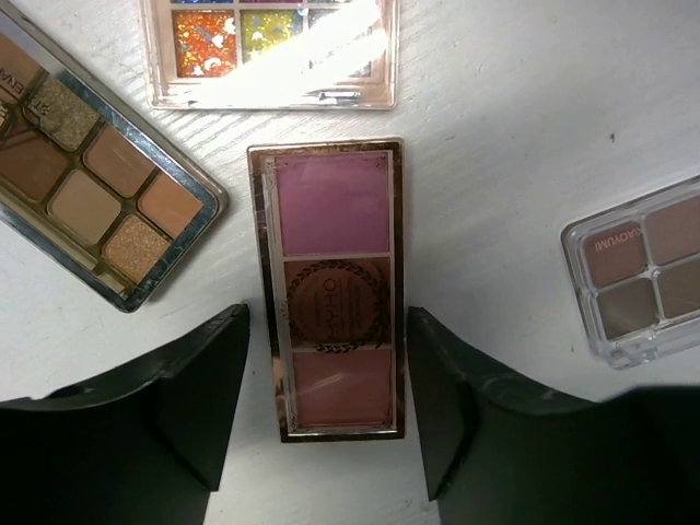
Prompt: From where this photo was taken, how far away is the spot at pixel (147,120)? In centimetres, please.
Response: 13.3 cm

Prompt: Depth reading at the spot at pixel (466,140)? In centimetres, please.
Response: 13.3 cm

Prompt: Which is the closer of the two, the spot at pixel (294,382) or the spot at pixel (146,54)?
Response: the spot at pixel (146,54)

Prompt: camera to the spot at pixel (203,488) distance pls
In centimetres, please.
Response: 10.1 cm

Prompt: How far does the camera sit from the spot at pixel (505,369)? In centimetres, please.
Response: 9.1 cm

